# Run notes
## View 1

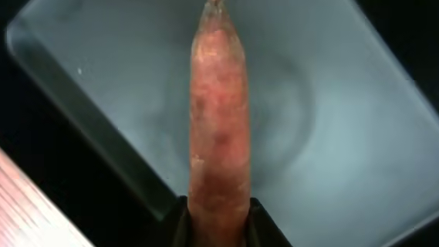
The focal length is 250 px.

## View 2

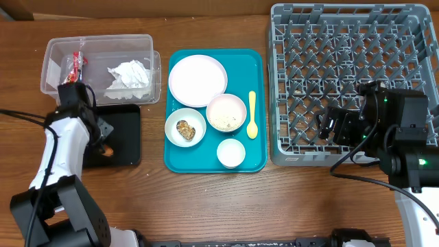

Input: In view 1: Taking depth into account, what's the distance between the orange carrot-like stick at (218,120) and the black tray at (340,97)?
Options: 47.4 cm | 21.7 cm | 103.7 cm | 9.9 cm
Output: 9.9 cm
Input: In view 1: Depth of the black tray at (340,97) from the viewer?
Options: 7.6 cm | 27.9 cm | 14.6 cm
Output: 14.6 cm
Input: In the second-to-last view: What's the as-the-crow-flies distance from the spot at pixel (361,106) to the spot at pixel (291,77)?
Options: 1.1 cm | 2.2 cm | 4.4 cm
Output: 4.4 cm
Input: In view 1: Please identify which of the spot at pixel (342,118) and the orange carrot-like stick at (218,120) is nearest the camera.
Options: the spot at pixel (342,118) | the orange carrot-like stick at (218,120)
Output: the orange carrot-like stick at (218,120)
